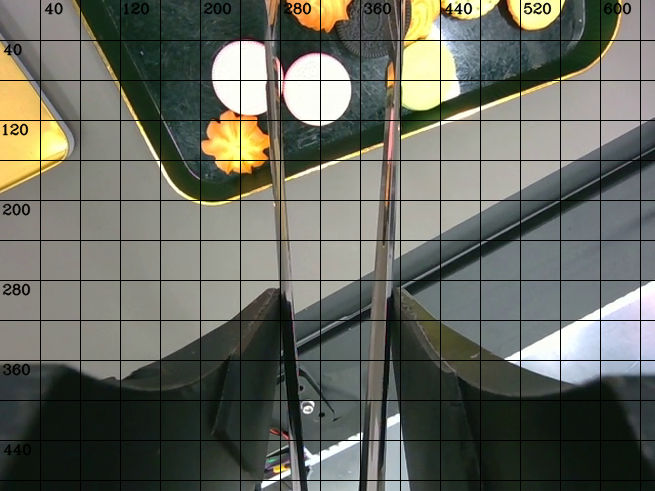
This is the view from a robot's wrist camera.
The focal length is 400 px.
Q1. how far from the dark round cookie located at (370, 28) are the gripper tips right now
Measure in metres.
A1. Approximately 0.183 metres

